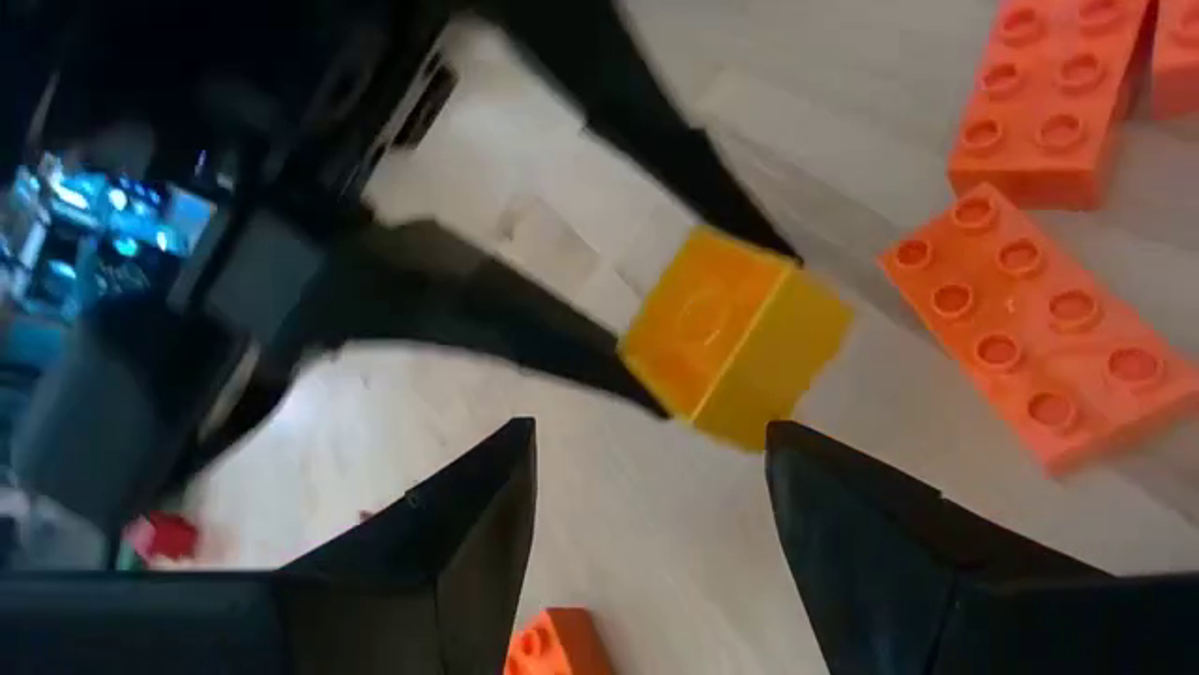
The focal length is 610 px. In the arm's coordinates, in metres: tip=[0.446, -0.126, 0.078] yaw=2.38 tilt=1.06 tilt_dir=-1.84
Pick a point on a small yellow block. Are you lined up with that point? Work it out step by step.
Small yellow block: at (731, 344)
Going straight down, the gripper lands at: (836, 527)
Error right in the picture ≈ 0.019 m, after correcting for the viewing angle (in raw pixels, the point is left of the landing spot)
Error up in the picture ≈ 0.012 m
Picture right, in the arm's axes = (cos(yaw), sin(yaw)) = (cos(2.38), sin(2.38)) = (-0.724, 0.690)
Picture up, in the arm's axes = (-sin(yaw), cos(yaw)) = (-0.690, -0.724)
Move = error right × picture right + error up × picture up = 0.019 × (-0.724, 0.690) + 0.012 × (-0.690, -0.724) = (-0.022, 0.004) m
New position = tip + move = (0.446, -0.126) + (-0.022, 0.004) = (0.424, -0.122) m
Length of the move = √((-0.022)² + 0.004²) = 0.022 m
Lined up (within 0.02 m)? 0.022 ≥ 0.02, so no
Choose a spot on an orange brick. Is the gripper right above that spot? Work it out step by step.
Orange brick: at (555, 647)
Going straight down, the gripper lands at: (836, 527)
Error right in the picture ≈ -0.087 m
Error up in the picture ≈ -0.026 m
Picture right, in the arm's axes = (cos(yaw), sin(yaw)) = (cos(2.38), sin(2.38)) = (-0.724, 0.690)
Picture up, in the arm's axes = (-sin(yaw), cos(yaw)) = (-0.690, -0.724)
Move = error right × picture right + error up × picture up = -0.087 × (-0.724, 0.690) + (-0.026) × (-0.690, -0.724) = (0.081, -0.041) m
New position = tip + move = (0.446, -0.126) + (0.081, -0.041) = (0.527, -0.167) m
Length of the move = √(0.081² + (-0.041)²) = 0.091 m
Lined up (within 0.02 m)? 0.091 ≥ 0.02, so no
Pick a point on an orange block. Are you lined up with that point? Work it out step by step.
Orange block: at (1076, 372)
Going straight down, the gripper lands at: (836, 527)
Error right in the picture ≈ 0.062 m
Error up in the picture ≈ 0.018 m
Picture right, in the arm's axes = (cos(yaw), sin(yaw)) = (cos(2.38), sin(2.38)) = (-0.724, 0.690)
Picture up, in the arm's axes = (-sin(yaw), cos(yaw)) = (-0.690, -0.724)
Move = error right × picture right + error up × picture up = 0.062 × (-0.724, 0.690) + 0.018 × (-0.690, -0.724) = (-0.057, 0.030) m
New position = tip + move = (0.446, -0.126) + (-0.057, 0.030) = (0.389, -0.096) m
Length of the move = √((-0.057)² + 0.030²) = 0.064 m
Lined up (within 0.02 m)? 0.064 ≥ 0.02, so no
